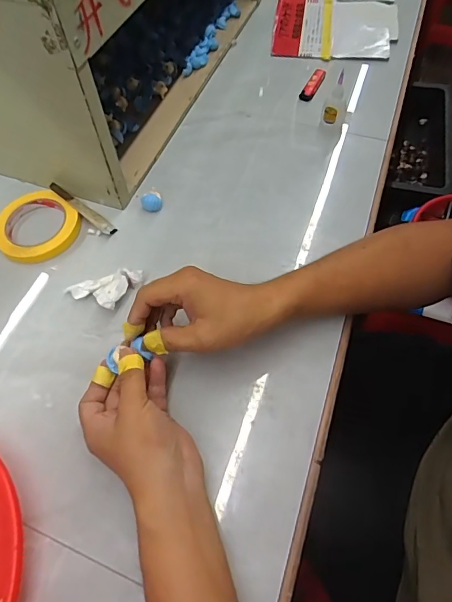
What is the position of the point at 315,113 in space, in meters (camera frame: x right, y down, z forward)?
(0.141, -0.295, 0.650)

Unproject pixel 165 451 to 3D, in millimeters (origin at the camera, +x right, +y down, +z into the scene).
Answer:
(-48, 117, 359)

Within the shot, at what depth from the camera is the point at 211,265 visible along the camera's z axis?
54.2 cm

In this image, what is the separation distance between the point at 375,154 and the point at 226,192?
0.715ft

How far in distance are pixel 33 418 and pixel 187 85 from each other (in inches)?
21.10

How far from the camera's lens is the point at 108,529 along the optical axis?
407 mm

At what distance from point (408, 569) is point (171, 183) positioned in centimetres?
50.7

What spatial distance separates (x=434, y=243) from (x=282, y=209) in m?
0.197

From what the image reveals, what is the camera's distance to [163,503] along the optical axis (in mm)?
342

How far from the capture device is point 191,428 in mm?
443

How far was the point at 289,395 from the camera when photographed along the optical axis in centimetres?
45.8

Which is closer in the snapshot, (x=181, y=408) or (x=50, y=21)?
(x=50, y=21)

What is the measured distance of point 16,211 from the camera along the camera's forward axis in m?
0.562

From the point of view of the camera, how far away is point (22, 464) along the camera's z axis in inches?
16.93

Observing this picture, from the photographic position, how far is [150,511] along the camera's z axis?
0.341 m

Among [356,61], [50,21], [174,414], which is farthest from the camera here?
[356,61]

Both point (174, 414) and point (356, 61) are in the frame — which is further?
point (356, 61)

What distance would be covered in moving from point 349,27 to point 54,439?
0.802 m

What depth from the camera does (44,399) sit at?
1.510 feet

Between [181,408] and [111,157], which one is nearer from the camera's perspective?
[181,408]

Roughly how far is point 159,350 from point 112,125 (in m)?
0.371

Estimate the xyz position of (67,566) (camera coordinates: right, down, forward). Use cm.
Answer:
(-13.5, 22.1, 39.4)

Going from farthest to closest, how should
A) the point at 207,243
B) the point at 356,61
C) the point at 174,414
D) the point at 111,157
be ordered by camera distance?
the point at 356,61
the point at 207,243
the point at 111,157
the point at 174,414
